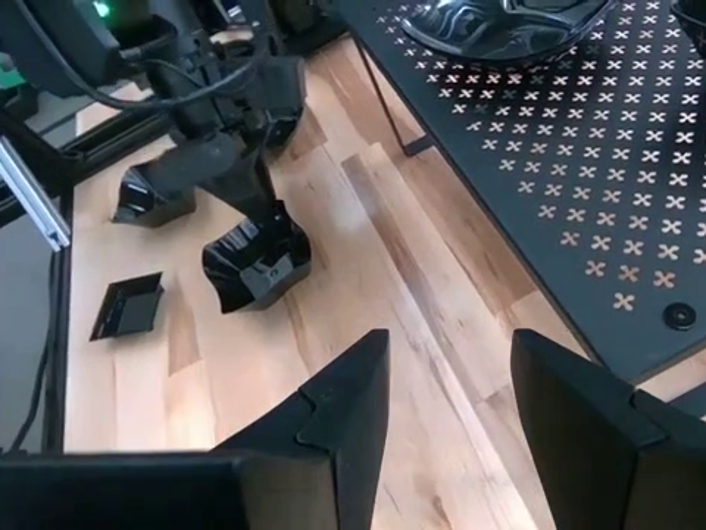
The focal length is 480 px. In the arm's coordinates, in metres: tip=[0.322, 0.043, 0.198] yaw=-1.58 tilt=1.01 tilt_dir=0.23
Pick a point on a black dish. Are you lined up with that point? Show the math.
Black dish: pixel (496, 34)
Going straight down, the gripper lands at: (559, 493)
Offset right in the image: about 0.019 m, after correcting for the viewing angle (in raw pixels, the point is left of the landing spot)
Offset up in the image: about 0.178 m
Image right, in the arm's axes = (cos(yaw), sin(yaw)) = (cos(-1.58), sin(-1.58)) = (-0.009, -1.000)
Image up, in the arm's axes = (-sin(yaw), cos(yaw)) = (1.000, -0.009)
Move = offset right * image right + offset up * image up = 0.019 * (-0.009, -1.000) + 0.178 * (1.000, -0.009) = (0.178, -0.021) m
New position = tip + move = (0.322, 0.043) + (0.178, -0.021) = (0.500, 0.022) m
Length of the move = sqrt(0.178^2 + (-0.021)^2) = 0.179 m
Lined up (within 0.02 m)? 0.179 >= 0.02, so no
